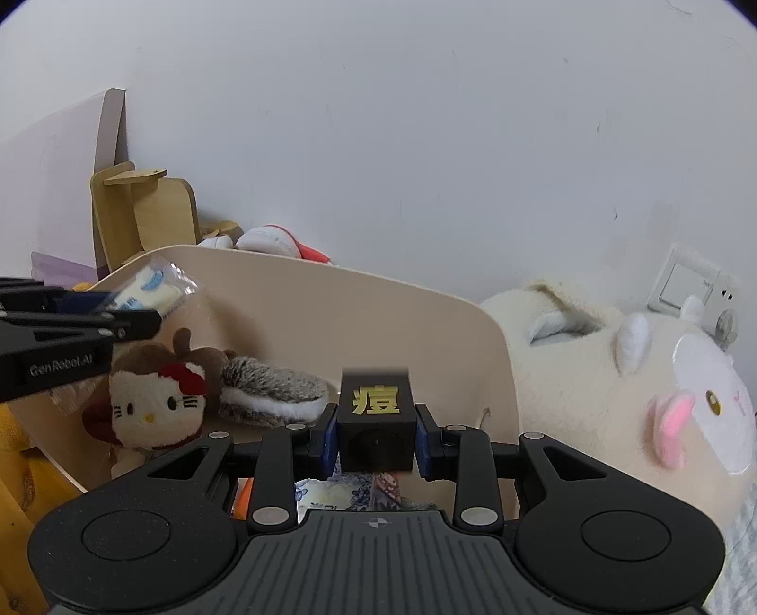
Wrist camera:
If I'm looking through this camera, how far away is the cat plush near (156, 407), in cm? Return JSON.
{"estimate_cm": 18.2}
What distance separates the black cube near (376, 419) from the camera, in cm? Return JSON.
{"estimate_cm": 12.2}
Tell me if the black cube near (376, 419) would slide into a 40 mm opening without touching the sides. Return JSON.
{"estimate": true}
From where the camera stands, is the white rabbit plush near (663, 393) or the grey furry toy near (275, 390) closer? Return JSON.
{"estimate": "white rabbit plush"}
